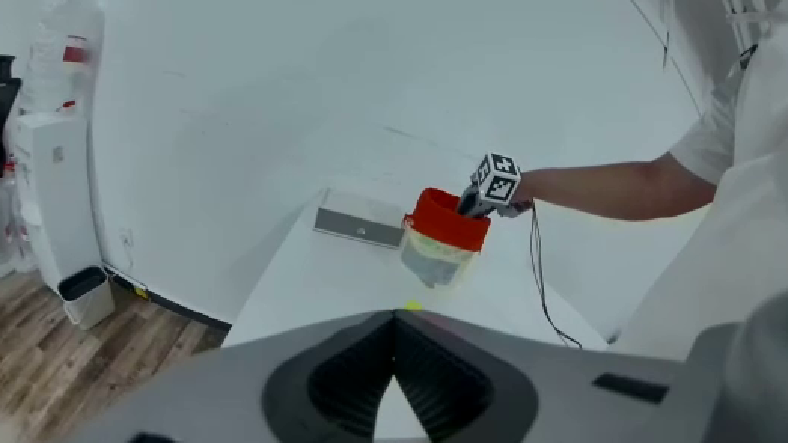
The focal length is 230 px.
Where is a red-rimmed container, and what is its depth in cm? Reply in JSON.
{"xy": [440, 244], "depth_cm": 46.6}
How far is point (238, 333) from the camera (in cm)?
24.2
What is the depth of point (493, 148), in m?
0.691
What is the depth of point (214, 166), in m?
0.614
